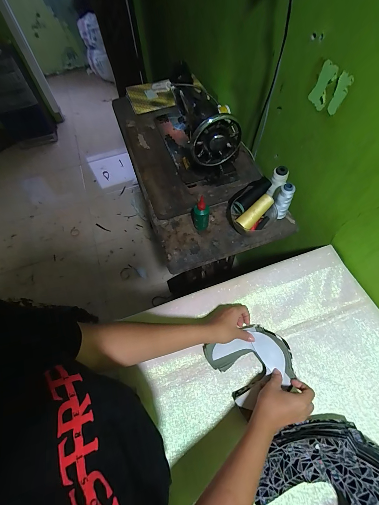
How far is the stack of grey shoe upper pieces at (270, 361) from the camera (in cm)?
49.5
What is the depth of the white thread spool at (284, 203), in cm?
65.1
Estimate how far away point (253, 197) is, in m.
0.634
